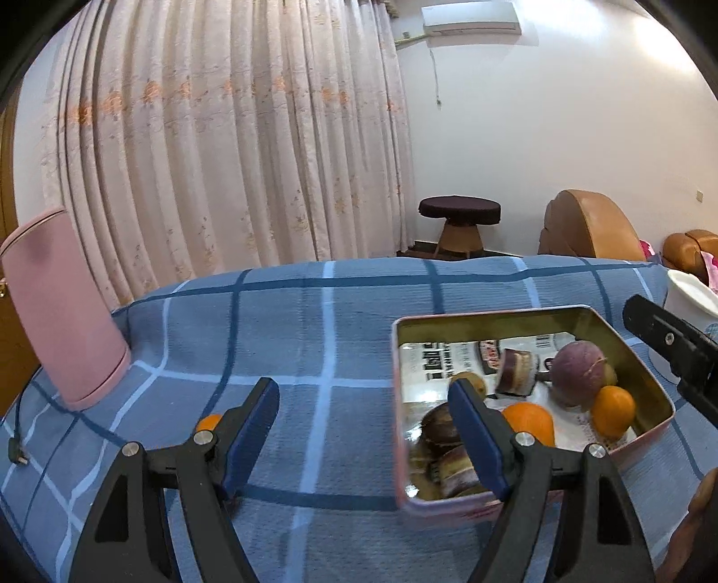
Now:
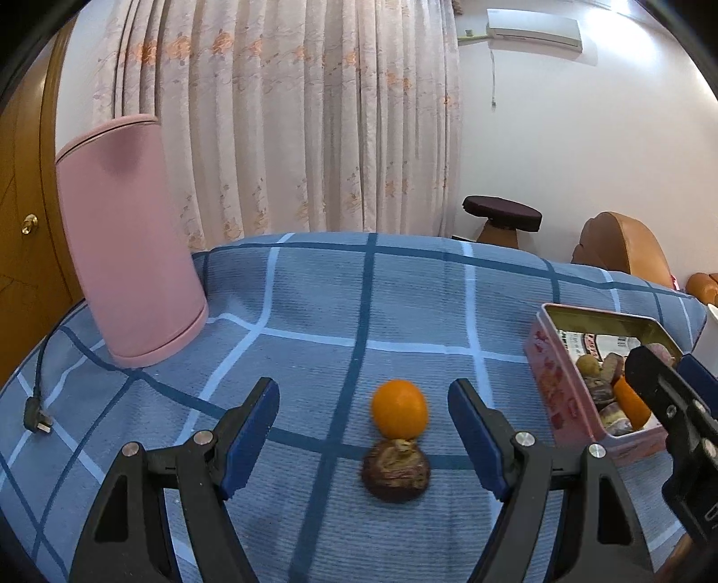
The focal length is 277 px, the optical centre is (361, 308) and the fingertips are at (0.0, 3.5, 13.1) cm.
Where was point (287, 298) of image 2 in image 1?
[177, 342]
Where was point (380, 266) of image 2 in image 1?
[244, 303]
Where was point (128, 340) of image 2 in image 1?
[71, 388]
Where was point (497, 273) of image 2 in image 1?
[361, 290]
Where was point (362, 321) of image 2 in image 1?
[229, 358]
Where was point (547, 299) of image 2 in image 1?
[423, 309]
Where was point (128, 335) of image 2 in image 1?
[71, 384]
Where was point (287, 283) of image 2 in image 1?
[177, 329]
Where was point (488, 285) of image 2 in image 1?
[349, 306]
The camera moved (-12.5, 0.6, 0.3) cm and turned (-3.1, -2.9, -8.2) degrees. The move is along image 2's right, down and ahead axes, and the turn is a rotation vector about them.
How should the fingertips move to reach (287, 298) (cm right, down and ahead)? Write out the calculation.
Match in image 1: (177, 342)
Lens distortion: too large to triangulate
Depth by eye ≈ 27.4 cm
Right of the camera ≈ -7.5 cm
Down from the camera ≈ -1.1 cm
Offset = (right, down, depth) - fingertips = (-7.5, -1.1, 27.4) - (0.0, 3.5, 13.1) = (-7.5, -4.6, 14.3) cm
Would closing now pinch that exact spot? no
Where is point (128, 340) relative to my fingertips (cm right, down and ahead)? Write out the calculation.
Match in image 1: (71, 388)
Lens distortion: too large to triangulate
Depth by eye ≈ 19.0 cm
Right of the camera ≈ -21.9 cm
Down from the camera ≈ 2.9 cm
Offset = (right, down, depth) - fingertips = (-21.9, 2.9, 19.0) - (0.0, 3.5, 13.1) = (-21.9, -0.6, 5.9) cm
Would closing now pinch that exact spot? no
